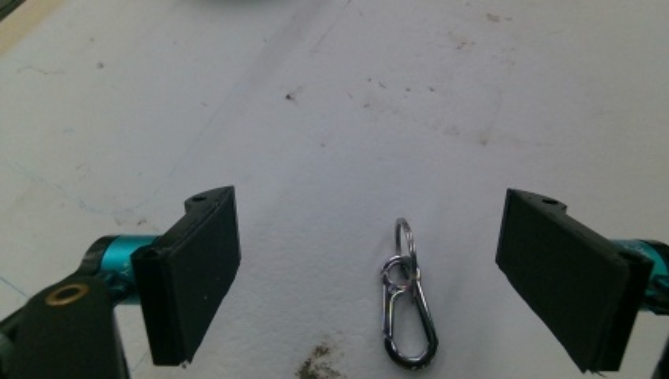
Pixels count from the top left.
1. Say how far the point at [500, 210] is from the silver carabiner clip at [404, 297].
Looks like 0.066 meters.
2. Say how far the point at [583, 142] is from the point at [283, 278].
Looks like 0.173 meters.
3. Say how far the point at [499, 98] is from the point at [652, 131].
Looks like 0.077 meters.
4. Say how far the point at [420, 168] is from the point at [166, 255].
Looks like 0.146 meters.
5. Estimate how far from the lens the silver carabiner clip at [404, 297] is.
0.159 meters, roughly.
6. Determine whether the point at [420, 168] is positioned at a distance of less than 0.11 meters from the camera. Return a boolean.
false
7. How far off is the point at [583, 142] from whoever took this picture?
Estimated at 0.181 meters.
